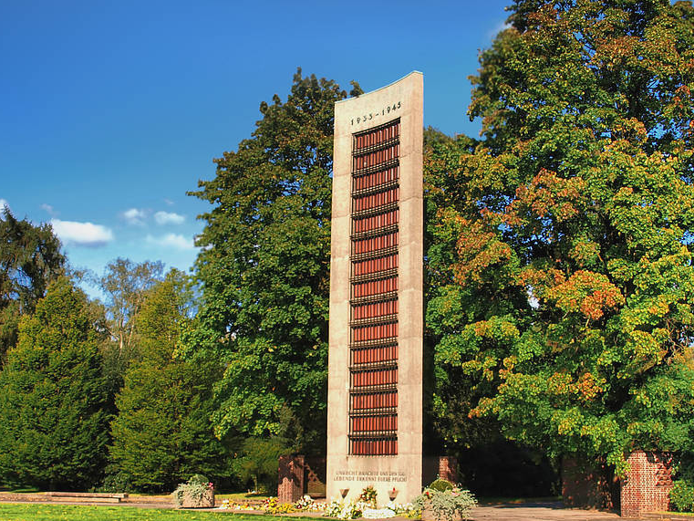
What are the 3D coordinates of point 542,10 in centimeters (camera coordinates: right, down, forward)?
(760, -963, 2933)

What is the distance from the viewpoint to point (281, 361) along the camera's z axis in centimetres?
3279

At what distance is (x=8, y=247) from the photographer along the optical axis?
2121 inches

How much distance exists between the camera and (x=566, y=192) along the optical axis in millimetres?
25501

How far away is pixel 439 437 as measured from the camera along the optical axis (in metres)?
35.9

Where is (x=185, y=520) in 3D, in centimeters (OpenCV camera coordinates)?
(-479, 772, 2171)

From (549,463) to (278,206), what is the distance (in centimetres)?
2099

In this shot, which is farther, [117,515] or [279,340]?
[279,340]

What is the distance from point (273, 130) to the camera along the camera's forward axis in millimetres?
37536

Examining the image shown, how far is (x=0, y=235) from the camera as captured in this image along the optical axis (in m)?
54.0

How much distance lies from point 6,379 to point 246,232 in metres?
17.2

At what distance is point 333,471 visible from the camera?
27692mm

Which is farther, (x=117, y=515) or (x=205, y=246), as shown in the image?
(x=205, y=246)

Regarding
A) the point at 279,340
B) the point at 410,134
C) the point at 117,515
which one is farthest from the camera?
the point at 279,340

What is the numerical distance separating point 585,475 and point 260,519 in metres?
14.0

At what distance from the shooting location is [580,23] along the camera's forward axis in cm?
2804

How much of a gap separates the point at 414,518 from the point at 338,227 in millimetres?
12246

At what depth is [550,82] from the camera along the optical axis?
28001mm

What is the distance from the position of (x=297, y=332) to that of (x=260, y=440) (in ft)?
35.2

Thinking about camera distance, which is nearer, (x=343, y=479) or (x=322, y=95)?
(x=343, y=479)

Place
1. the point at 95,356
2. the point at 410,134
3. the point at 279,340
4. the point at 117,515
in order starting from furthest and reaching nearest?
the point at 95,356, the point at 279,340, the point at 410,134, the point at 117,515

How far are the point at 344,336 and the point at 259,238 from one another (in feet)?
24.6

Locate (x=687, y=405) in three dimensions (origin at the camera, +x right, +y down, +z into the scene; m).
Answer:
(11.91, 5.06, 24.98)
